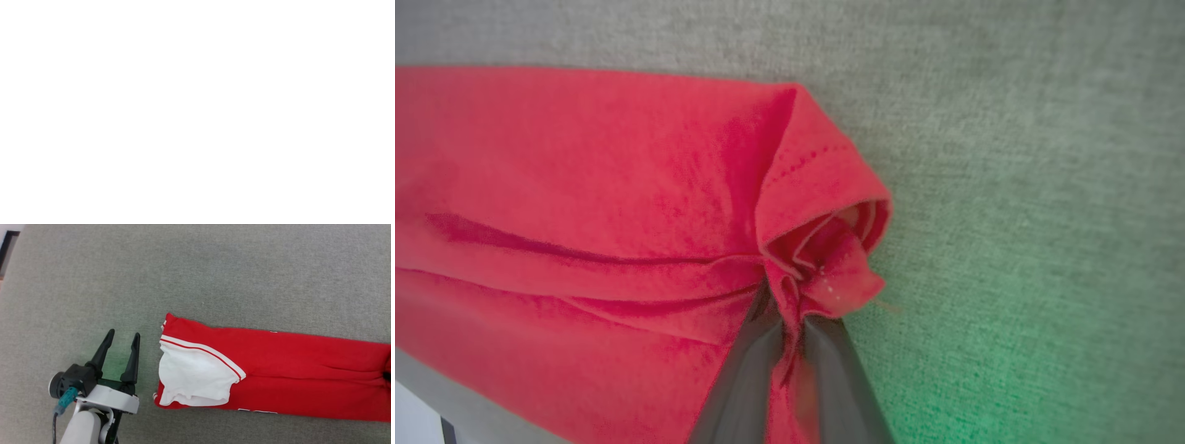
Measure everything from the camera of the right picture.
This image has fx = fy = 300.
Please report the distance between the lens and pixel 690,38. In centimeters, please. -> I'd say 8.3 centimeters.
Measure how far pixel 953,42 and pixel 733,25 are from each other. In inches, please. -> Looks like 2.1 inches.
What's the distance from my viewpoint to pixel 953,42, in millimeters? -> Pixel 953,42 sits about 66 millimeters away.
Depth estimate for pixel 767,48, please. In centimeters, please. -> Approximately 7.8 centimeters.
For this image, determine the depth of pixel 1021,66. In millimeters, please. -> Its depth is about 64 millimeters.
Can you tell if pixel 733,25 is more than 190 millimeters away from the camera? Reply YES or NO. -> NO
